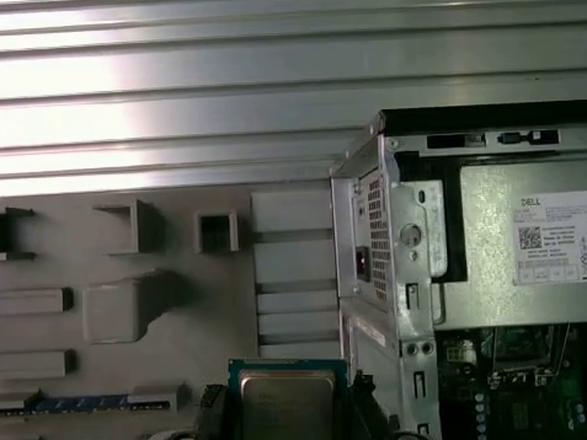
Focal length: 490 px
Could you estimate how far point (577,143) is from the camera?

About 23.0 centimetres

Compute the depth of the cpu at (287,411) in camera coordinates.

About 15.0 centimetres

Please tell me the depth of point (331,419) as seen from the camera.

About 15.0 centimetres

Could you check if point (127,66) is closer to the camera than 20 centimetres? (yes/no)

No

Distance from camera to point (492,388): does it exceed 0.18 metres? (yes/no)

Yes

